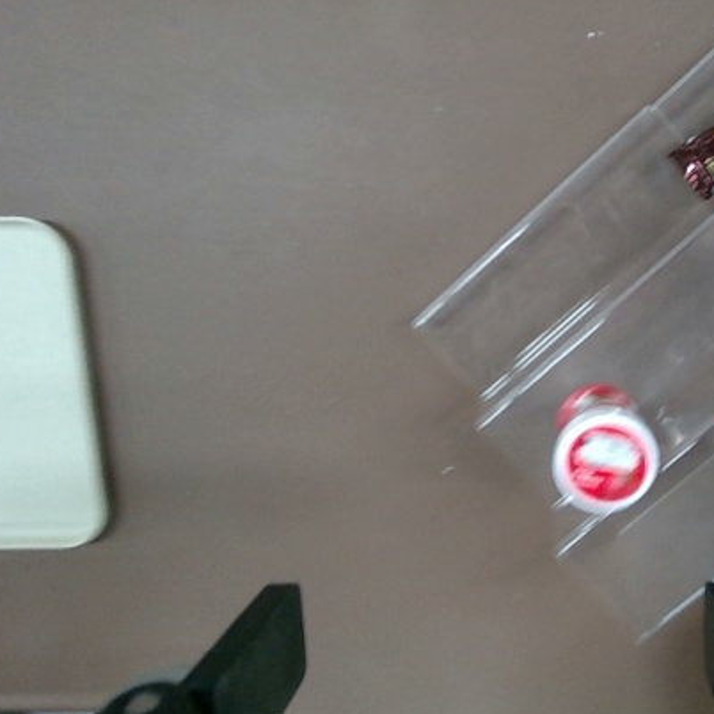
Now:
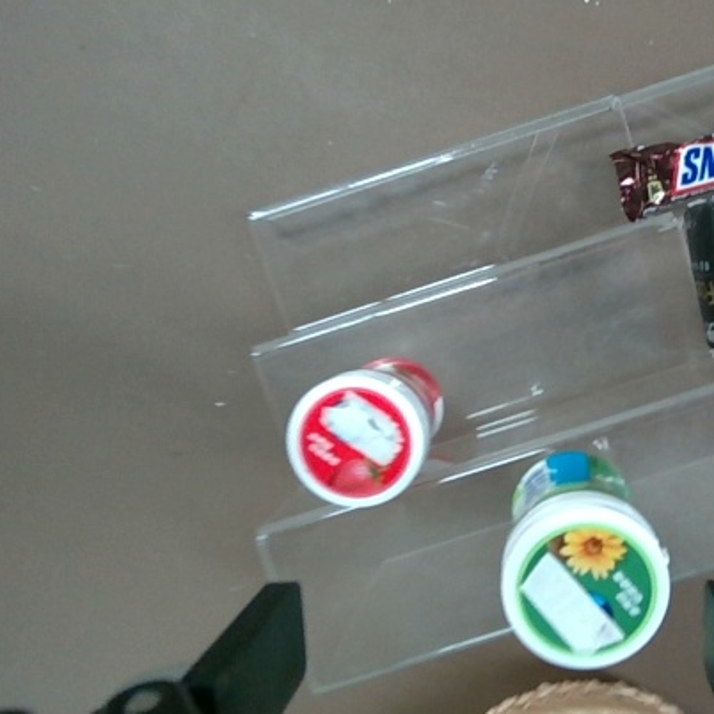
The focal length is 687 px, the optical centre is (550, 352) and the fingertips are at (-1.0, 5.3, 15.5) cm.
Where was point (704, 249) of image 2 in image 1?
out of view
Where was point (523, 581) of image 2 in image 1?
out of view
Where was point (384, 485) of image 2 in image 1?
[638, 483]
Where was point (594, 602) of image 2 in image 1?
out of view
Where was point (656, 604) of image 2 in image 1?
out of view
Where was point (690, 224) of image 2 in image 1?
out of view
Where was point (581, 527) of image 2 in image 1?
out of view
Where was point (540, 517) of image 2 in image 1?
out of view
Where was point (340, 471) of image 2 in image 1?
[605, 486]
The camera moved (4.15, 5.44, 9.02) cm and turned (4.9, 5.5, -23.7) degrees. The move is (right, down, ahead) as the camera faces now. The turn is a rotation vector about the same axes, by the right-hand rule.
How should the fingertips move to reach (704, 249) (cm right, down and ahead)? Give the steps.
In image 1: out of view, so can't triangulate
Estimated depth ≈ 31.5 cm
Right of the camera = (x - centre x) · depth / focal length = (704 - 550) · 31.5 / 687 = 7.1 cm
Down from the camera = (y - centre y) · depth / focal length = (249 - 352) · 31.5 / 687 = -4.7 cm
Offset = (right, down, depth) - fingertips = (7.1, -4.7, 31.5) - (-1.0, 5.3, 15.5) = (8.1, -10.0, 16.0) cm
Is that point where the fingertips would close? no
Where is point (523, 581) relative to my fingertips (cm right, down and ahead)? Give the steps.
In image 1: out of view, so can't triangulate
Estimated depth ≈ 21.7 cm
Right of the camera = (x - centre x) · depth / focal length = (523 - 550) · 21.7 / 687 = -0.9 cm
Down from the camera = (y - centre y) · depth / focal length = (581 - 352) · 21.7 / 687 = 7.2 cm
Offset = (right, down, depth) - fingertips = (-0.9, 7.2, 21.7) - (-1.0, 5.3, 15.5) = (0.1, 1.9, 6.2) cm
Is that point where the fingertips would close? no
